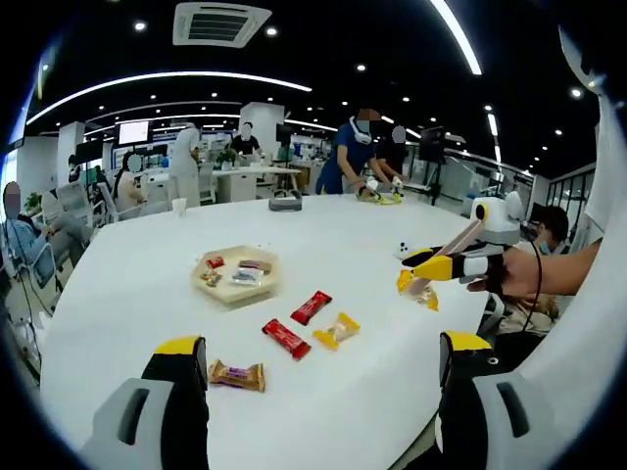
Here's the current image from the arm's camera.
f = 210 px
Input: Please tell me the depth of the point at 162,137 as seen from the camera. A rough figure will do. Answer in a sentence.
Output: That's 4.40m.
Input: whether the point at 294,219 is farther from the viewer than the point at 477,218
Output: yes
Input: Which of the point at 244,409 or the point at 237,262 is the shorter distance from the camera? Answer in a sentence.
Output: It looks like the point at 244,409 is nearer.
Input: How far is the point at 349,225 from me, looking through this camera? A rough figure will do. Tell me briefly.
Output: Depth: 0.88m.
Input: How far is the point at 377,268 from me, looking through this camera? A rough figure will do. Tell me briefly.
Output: Around 0.56m.
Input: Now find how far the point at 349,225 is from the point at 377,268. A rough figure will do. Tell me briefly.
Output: Approximately 0.35m.
